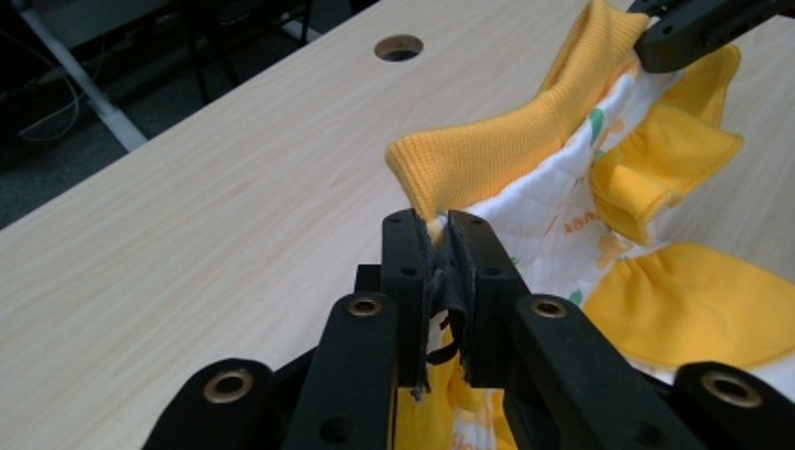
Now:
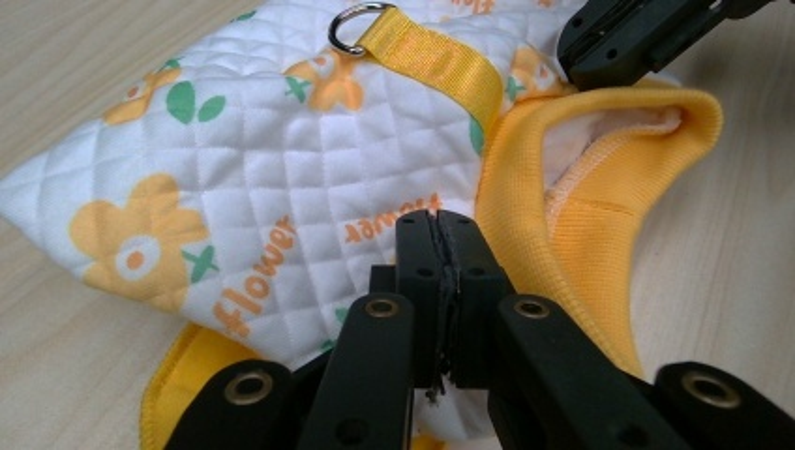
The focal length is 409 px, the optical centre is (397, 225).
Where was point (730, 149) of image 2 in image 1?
out of view
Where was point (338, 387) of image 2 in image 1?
on the gripper
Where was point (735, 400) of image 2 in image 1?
on the gripper
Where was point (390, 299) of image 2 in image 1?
on the gripper
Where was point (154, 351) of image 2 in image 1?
out of view
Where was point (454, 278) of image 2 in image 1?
on the gripper
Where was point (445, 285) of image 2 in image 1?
on the gripper
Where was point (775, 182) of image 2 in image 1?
out of view
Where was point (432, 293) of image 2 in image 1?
on the gripper
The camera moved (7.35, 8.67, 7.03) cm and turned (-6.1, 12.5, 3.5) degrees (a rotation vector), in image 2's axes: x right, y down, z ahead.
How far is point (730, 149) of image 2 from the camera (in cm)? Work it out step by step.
Match in image 1: out of view, so can't triangulate
Depth ≈ 18.3 cm
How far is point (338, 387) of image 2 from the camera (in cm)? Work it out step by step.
Match in image 1: it moves with the camera, so can't triangulate
Depth ≈ 5.4 cm
